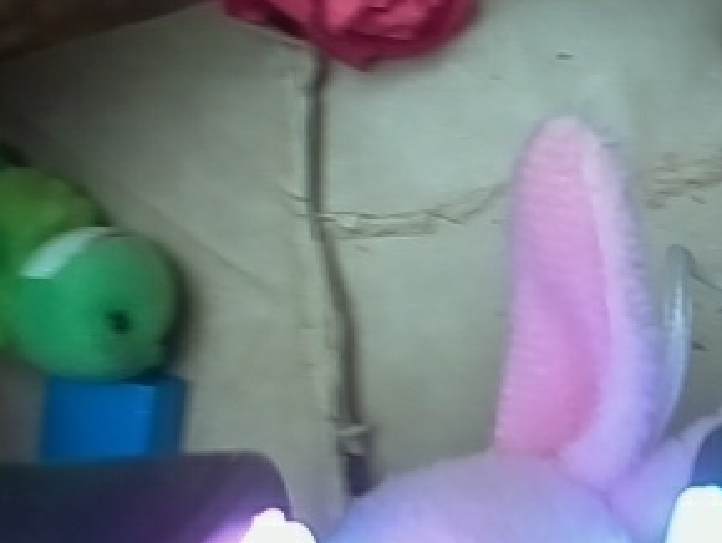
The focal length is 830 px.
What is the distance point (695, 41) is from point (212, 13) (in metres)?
0.12

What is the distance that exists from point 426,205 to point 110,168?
8.4cm

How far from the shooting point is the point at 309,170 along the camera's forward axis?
0.20 m

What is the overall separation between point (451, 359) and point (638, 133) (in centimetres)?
6.8

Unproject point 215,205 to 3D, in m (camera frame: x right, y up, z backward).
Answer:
(-0.037, 0.017, -0.210)

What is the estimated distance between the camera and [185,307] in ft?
0.70

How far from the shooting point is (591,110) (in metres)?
0.19

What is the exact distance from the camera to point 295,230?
204mm

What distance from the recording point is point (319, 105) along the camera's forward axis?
8.00 inches

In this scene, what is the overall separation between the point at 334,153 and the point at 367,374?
0.05 metres

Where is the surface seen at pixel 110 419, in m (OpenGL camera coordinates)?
(-0.060, -0.036, -0.206)

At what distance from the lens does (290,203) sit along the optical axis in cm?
20.4

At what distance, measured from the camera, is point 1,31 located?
0.697 feet

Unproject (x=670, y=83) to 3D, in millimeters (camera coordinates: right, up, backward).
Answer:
(71, 43, -181)

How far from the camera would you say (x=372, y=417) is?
0.20 metres

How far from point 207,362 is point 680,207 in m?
0.12

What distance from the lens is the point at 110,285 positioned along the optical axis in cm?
18.6

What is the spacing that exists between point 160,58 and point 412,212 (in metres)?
0.08
